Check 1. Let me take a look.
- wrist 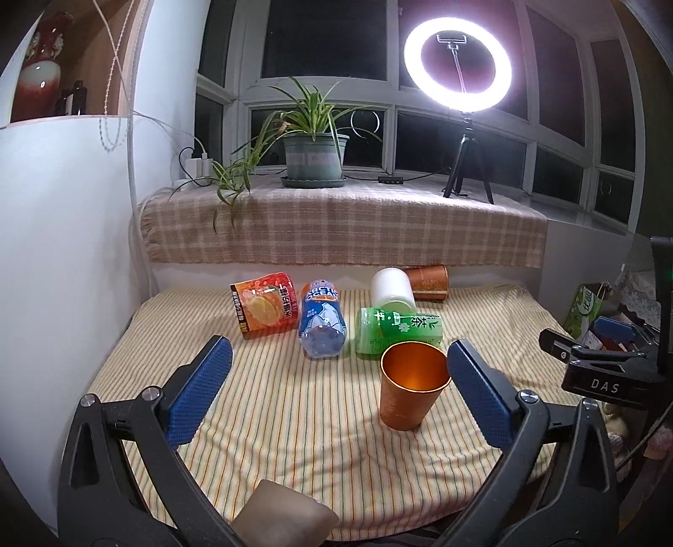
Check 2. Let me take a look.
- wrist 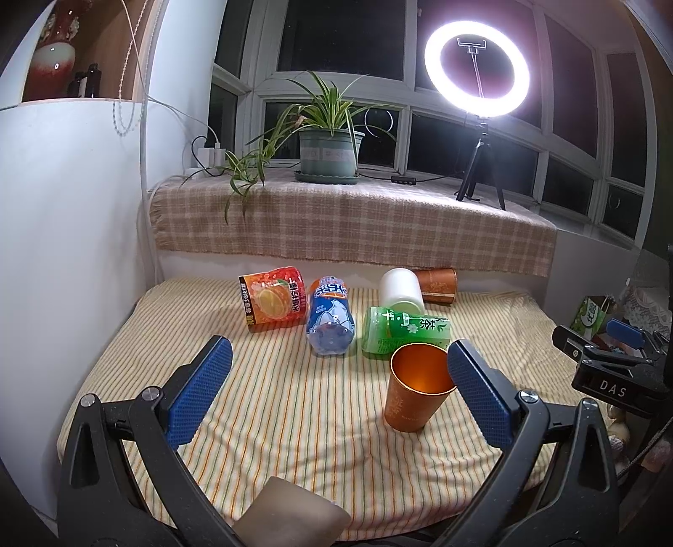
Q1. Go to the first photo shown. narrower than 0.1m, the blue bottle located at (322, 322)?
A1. yes

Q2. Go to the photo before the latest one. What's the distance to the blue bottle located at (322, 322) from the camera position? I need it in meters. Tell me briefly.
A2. 0.32m or so.

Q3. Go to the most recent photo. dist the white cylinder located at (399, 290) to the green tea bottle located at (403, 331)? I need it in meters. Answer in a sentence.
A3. My estimate is 0.08m.

